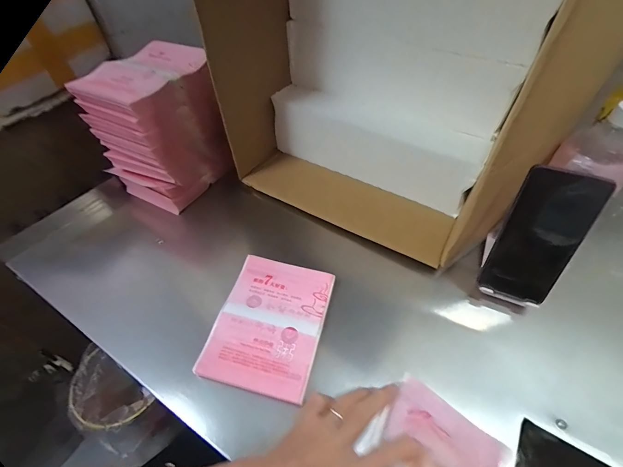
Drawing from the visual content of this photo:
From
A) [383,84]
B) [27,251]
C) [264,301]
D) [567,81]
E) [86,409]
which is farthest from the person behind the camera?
[86,409]

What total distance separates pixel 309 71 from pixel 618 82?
443mm

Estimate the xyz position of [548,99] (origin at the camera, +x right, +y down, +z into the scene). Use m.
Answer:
(0.209, -0.118, 0.281)

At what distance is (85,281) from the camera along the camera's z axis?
0.726 meters

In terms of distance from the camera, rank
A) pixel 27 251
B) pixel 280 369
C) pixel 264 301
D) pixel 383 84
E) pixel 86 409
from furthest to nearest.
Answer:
pixel 86 409 > pixel 383 84 > pixel 27 251 > pixel 264 301 > pixel 280 369

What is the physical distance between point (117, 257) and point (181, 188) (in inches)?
12.68

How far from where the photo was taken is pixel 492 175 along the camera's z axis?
32.1 cm

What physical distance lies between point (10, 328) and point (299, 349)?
781mm

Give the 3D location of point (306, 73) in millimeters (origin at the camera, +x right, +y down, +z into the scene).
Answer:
(-9, -281, 561)

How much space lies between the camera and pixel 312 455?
0.279m

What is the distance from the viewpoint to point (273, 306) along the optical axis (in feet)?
1.323

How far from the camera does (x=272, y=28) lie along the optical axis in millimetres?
557

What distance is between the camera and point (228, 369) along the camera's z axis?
1.172ft

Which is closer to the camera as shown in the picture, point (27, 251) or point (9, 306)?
point (27, 251)

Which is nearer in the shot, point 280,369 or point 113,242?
point 280,369

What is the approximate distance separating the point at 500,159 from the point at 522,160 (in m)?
0.062

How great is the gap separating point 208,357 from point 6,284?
0.600 m

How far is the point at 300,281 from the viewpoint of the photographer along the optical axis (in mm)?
426

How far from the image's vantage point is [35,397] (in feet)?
2.861

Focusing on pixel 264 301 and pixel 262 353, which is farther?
pixel 264 301

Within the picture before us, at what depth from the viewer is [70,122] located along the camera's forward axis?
593 millimetres

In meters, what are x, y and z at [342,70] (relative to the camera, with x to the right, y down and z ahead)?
(0.057, -0.302, 0.592)

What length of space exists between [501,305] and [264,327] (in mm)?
310
